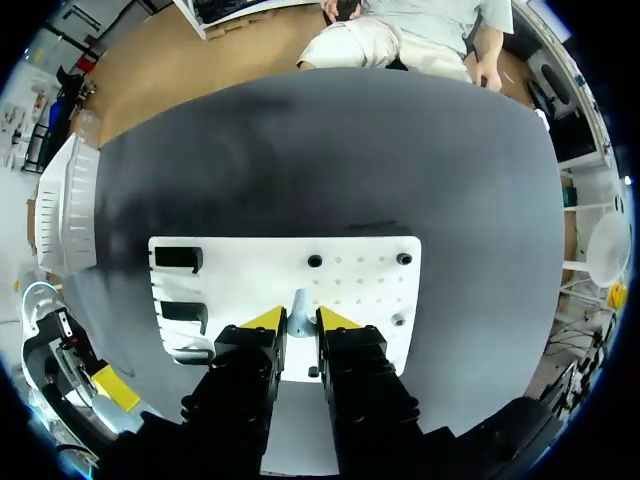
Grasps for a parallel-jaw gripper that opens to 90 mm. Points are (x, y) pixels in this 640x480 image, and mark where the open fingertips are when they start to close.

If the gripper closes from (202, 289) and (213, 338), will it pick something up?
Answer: Yes

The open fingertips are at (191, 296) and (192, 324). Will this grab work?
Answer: Yes

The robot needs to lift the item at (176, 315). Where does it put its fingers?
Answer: [[188, 292], [193, 326]]

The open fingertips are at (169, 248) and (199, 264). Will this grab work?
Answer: No

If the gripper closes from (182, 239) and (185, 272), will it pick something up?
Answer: Yes

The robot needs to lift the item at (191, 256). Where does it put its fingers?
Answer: [[183, 234], [184, 276]]

